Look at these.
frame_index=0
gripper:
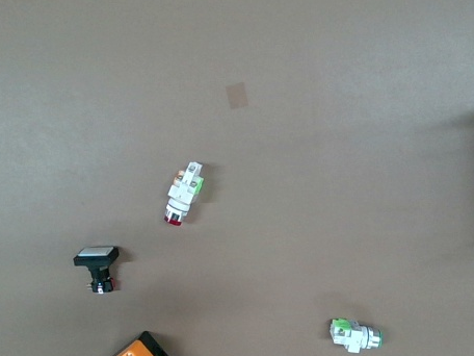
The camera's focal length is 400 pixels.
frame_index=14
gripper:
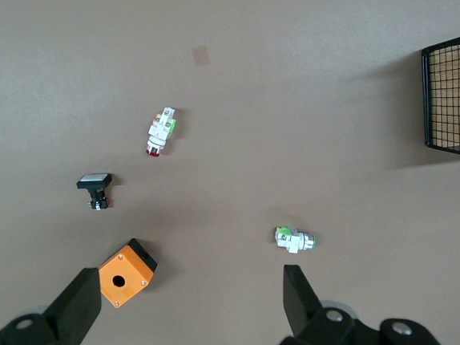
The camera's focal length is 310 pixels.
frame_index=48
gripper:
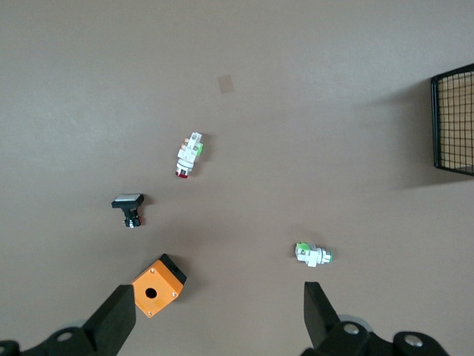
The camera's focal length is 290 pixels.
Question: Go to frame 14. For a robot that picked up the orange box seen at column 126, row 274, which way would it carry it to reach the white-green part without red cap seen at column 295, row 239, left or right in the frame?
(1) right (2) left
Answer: (1) right

